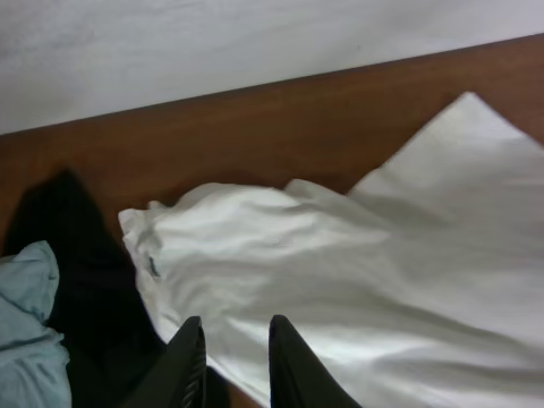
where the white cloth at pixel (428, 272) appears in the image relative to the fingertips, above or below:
above
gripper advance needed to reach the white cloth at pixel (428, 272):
0.182 m
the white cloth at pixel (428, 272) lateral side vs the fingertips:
right
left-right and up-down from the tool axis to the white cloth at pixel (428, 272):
right 0.160 m, down 0.115 m
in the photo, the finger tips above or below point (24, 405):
above
